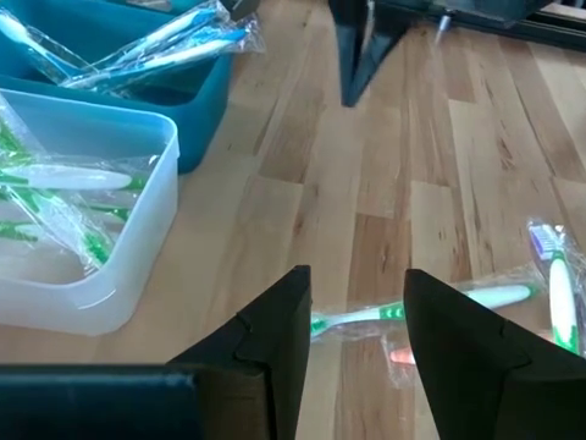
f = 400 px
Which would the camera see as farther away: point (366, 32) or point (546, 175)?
point (546, 175)
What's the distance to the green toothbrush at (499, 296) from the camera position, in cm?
around 26.0 cm
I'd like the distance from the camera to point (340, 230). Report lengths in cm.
around 29.9 cm
